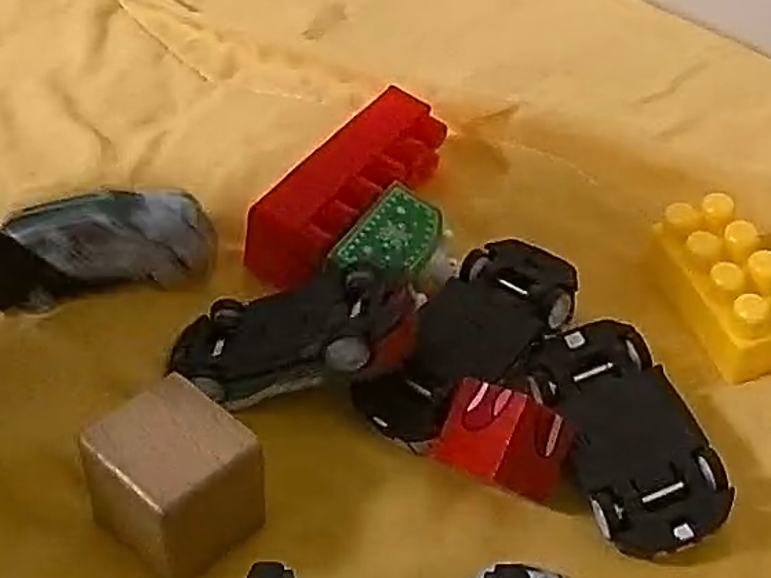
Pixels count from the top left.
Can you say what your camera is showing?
It shows toy cars, most of them upside down, among toy bricks and blocks on a yellow cloth.
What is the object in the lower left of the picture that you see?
A plain wooden cube.
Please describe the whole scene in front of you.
Several toy cars lie on a wrinkled yellow cloth, with the black undersides of some of them facing up. Around them are a red studded brick, a red block with markings, a plain wooden cube and a green piece with a white pattern. A yellow studded brick sits off to the right, and a blurry car-like object is at the left.
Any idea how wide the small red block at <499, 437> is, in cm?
2.7 cm
